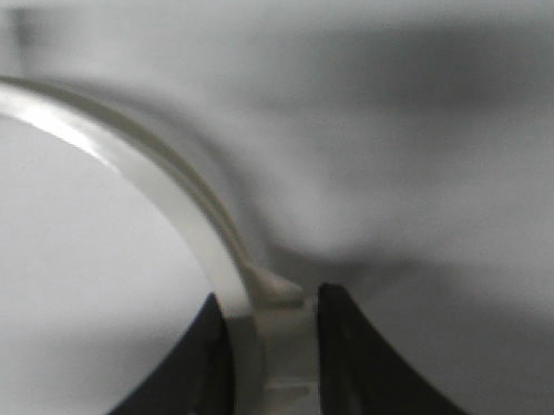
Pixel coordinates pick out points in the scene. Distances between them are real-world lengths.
[INFO] Euclidean distance the spot at (137, 290) to the spot at (208, 288): 0.017 m
[INFO] nearer item, the spot at (137, 290) vs the spot at (309, 370): the spot at (309, 370)
[INFO] camera range to the spot at (208, 288): 0.130 m
[INFO] range to the spot at (366, 263): 0.127 m
[INFO] point-to-point distance the spot at (366, 263)–the spot at (309, 370): 0.029 m
[INFO] range to the spot at (57, 4): 0.117 m
